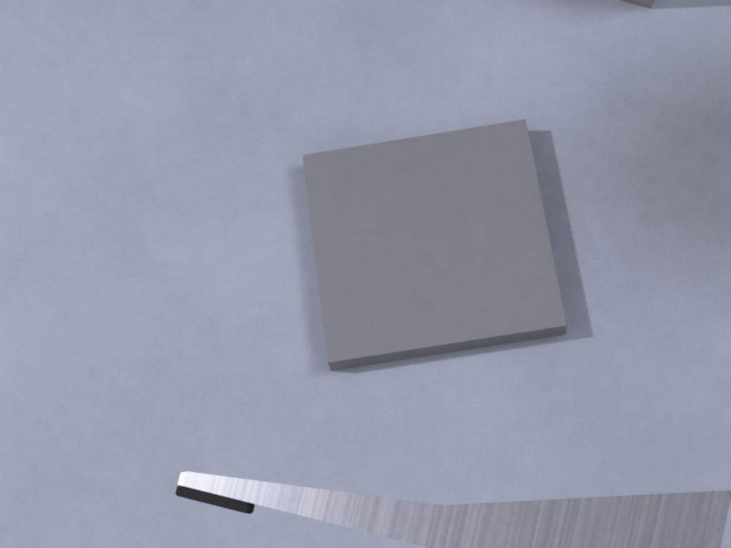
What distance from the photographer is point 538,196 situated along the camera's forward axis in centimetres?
48.0

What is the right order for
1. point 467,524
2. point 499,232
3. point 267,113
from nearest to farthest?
point 467,524
point 499,232
point 267,113

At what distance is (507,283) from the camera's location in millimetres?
469

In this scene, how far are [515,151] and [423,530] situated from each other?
0.212 meters

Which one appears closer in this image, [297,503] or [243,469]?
[297,503]

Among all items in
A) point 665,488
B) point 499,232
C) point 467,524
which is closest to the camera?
point 467,524

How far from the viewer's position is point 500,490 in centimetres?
44.9

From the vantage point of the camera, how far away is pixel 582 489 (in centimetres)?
44.7

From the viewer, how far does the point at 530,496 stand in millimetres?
447

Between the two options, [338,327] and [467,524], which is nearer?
[467,524]

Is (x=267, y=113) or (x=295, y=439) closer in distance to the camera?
(x=295, y=439)

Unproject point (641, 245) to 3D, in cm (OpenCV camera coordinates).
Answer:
(8.8, -0.9, 47.7)

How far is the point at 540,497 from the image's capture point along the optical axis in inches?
17.60

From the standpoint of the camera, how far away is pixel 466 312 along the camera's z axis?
1.529ft

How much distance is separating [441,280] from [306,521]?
0.086m

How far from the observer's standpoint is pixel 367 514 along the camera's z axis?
30.4 centimetres

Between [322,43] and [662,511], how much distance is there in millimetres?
274

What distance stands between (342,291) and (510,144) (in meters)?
0.074

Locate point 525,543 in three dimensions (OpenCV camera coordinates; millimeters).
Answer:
(31, 53, 295)

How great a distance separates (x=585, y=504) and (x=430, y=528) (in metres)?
0.031

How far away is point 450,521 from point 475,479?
0.502 feet

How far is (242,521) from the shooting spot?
453mm

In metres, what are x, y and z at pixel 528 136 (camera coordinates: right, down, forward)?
(0.053, -0.045, 0.490)
